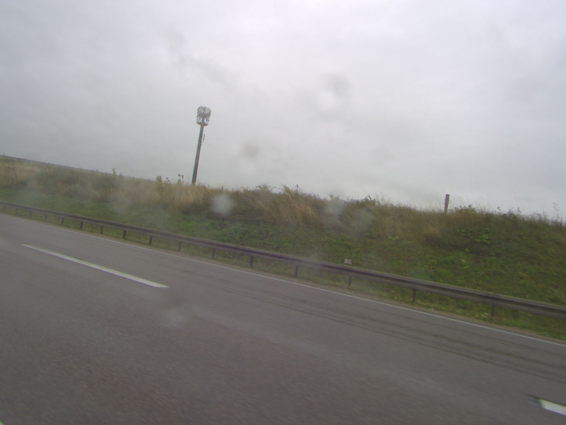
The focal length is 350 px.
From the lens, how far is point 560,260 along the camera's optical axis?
499 inches

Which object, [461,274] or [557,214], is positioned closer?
[461,274]

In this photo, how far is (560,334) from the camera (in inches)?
352

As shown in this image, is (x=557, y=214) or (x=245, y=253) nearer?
(x=245, y=253)

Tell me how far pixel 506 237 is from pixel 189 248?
13.8 m

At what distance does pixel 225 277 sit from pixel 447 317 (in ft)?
18.1

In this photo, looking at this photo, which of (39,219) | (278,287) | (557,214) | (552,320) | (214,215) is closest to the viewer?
(278,287)

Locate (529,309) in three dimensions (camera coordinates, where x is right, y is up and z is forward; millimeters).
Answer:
(6176, -2351, 8992)

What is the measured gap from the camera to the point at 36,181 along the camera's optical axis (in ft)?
106

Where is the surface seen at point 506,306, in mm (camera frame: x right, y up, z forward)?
(5776, -2337, 9240)

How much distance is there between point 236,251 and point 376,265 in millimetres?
5545

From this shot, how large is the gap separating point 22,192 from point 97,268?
1221 inches

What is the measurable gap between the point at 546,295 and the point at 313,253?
812 centimetres

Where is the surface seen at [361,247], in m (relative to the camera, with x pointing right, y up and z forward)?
(3.38, -1.44, 15.29)

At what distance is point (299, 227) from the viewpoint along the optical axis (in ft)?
58.0

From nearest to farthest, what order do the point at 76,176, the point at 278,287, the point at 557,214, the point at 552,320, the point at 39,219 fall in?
the point at 278,287
the point at 552,320
the point at 557,214
the point at 39,219
the point at 76,176

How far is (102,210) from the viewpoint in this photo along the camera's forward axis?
24.0 meters

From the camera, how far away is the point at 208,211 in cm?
2050

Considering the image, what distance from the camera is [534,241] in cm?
1327

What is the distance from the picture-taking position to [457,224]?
1509 cm

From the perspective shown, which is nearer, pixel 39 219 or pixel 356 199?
pixel 356 199

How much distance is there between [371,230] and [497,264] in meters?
5.01

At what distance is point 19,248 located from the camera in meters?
8.89
